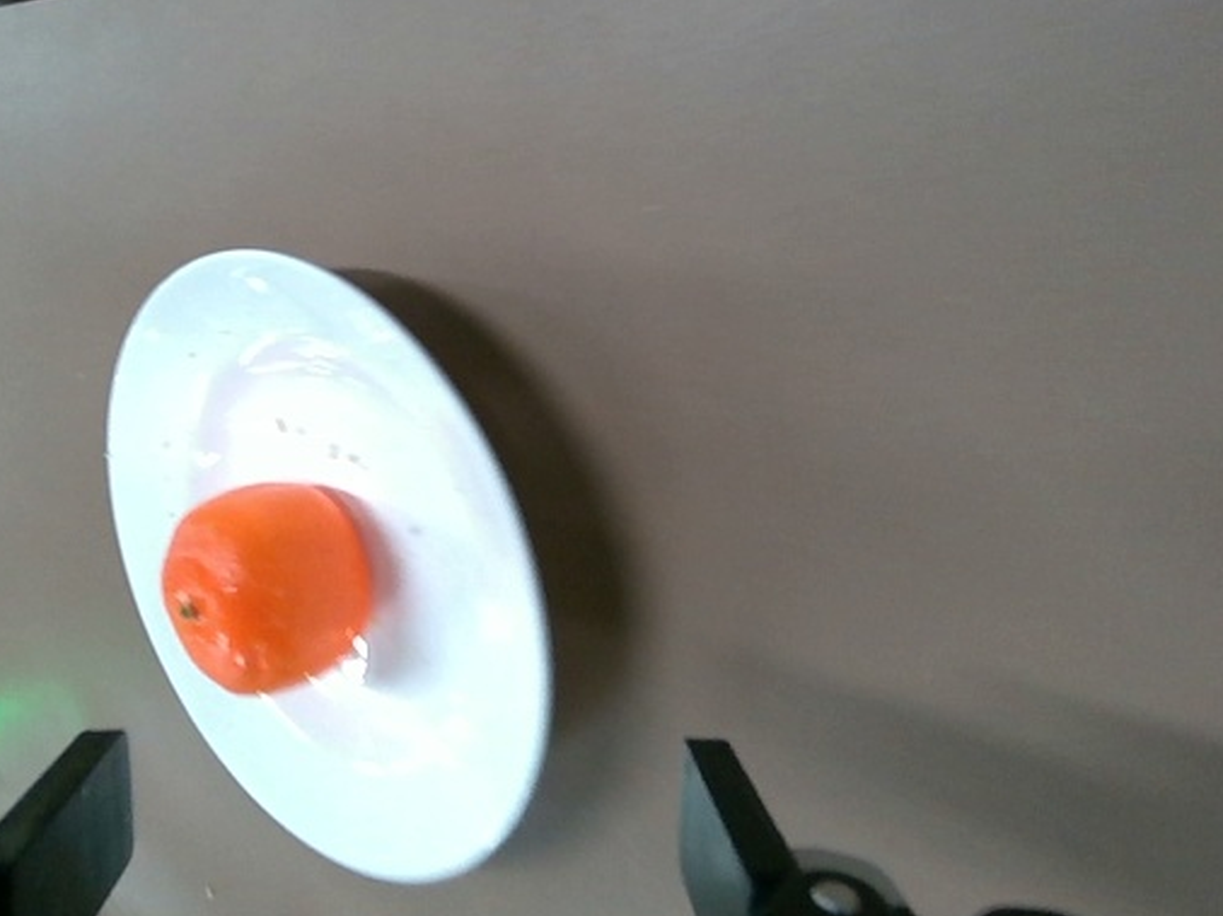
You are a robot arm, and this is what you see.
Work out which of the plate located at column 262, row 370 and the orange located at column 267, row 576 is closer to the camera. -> The orange
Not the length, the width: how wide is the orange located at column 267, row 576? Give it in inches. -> 2.6 inches
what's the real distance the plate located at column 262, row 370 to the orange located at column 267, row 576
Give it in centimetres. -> 8.3 centimetres
